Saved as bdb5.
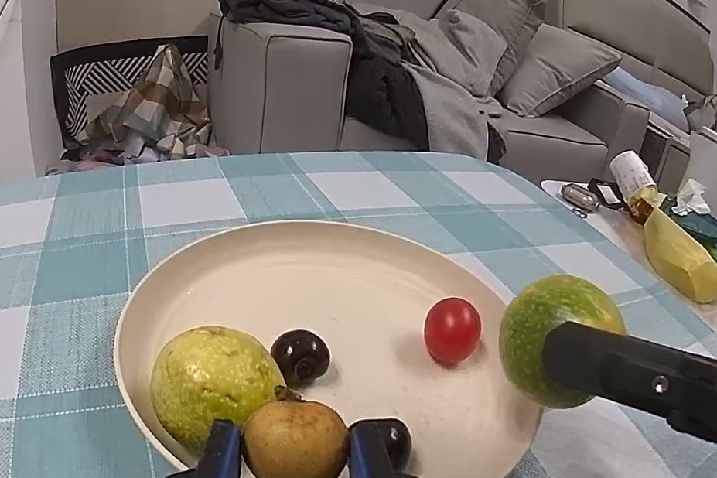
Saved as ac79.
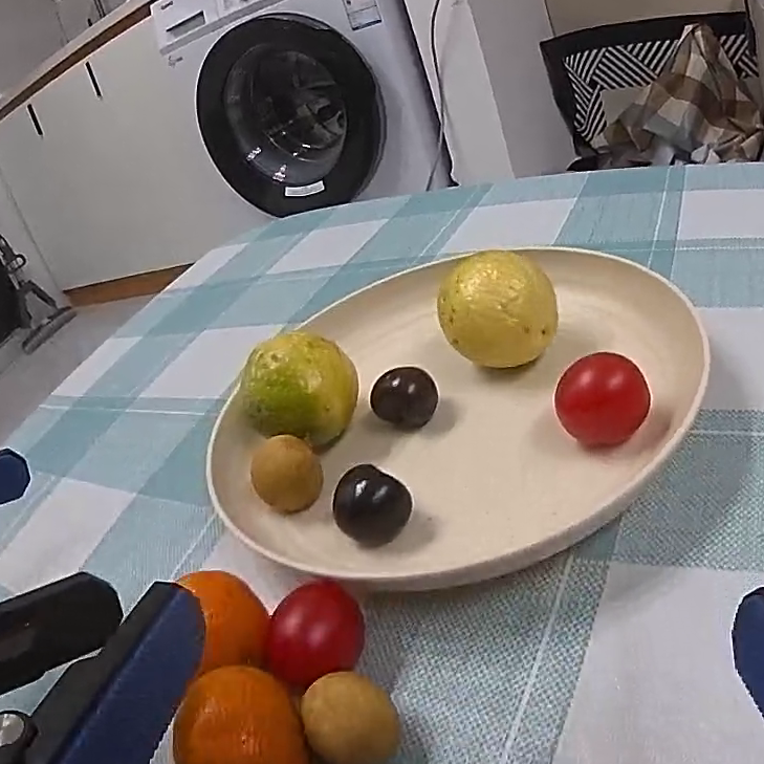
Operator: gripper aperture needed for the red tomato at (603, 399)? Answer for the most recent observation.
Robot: Roughly 0.031 metres.
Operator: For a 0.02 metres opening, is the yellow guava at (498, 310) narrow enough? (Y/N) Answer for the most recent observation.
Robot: N
